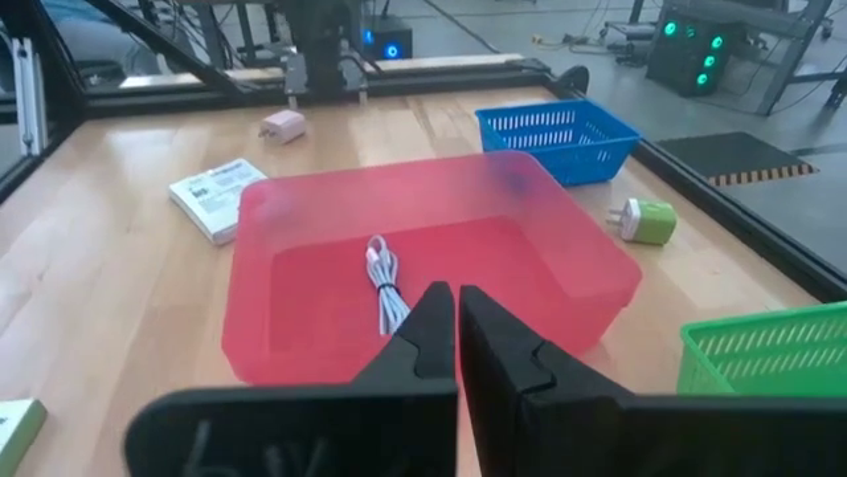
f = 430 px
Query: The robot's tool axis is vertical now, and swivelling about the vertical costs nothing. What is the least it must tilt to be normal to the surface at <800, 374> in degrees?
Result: 66 degrees
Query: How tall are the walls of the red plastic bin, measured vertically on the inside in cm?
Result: 6 cm
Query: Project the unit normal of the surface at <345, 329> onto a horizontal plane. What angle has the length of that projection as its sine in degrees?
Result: 0 degrees
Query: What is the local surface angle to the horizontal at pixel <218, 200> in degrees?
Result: 1 degree
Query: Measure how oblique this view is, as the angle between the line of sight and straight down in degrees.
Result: 51 degrees
